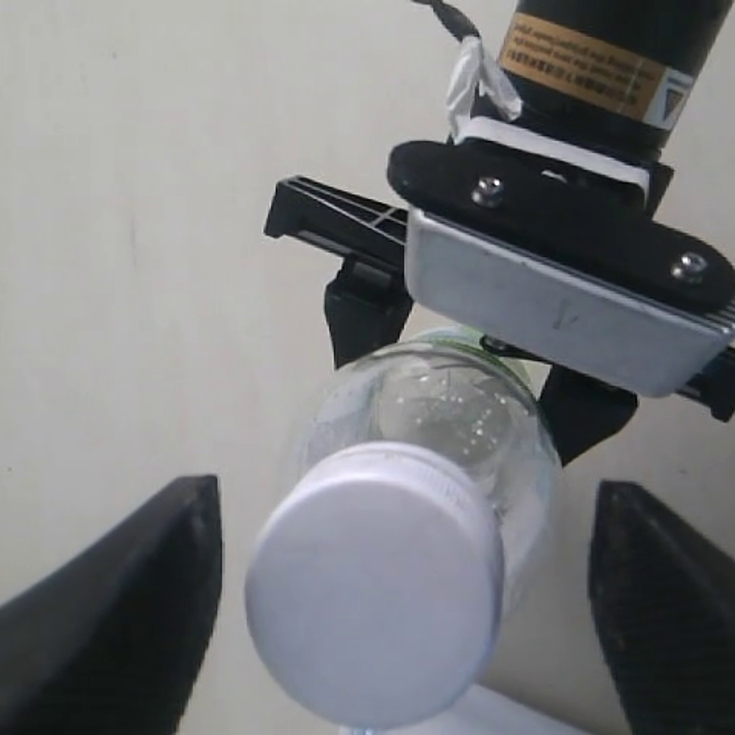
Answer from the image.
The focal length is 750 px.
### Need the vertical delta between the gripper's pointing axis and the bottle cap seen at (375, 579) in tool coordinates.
Down 0.1 cm.

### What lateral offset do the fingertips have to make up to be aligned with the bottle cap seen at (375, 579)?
Left 0.6 cm.

